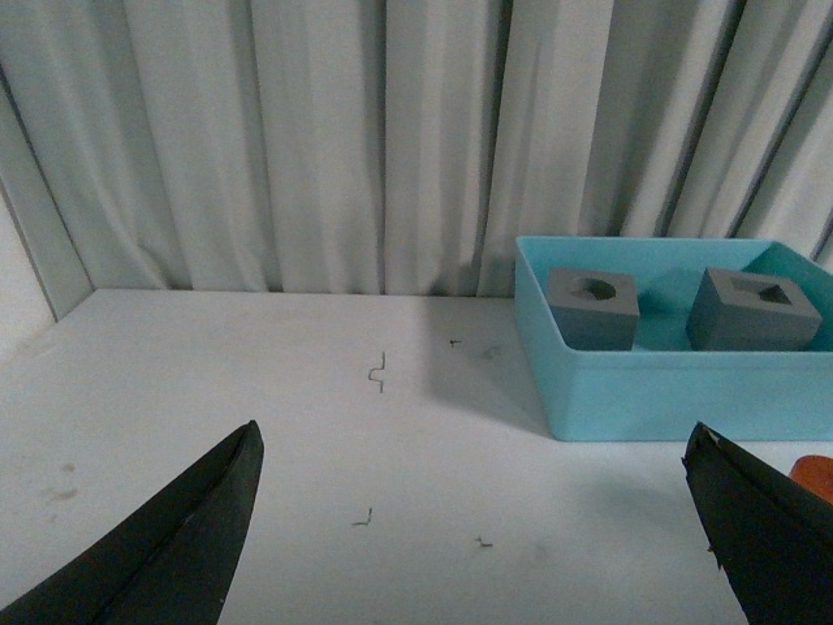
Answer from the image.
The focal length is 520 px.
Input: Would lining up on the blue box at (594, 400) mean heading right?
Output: Yes
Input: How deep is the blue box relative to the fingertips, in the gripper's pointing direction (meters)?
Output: 0.260
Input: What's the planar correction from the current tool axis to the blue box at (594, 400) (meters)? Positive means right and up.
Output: [0.139, -0.202]
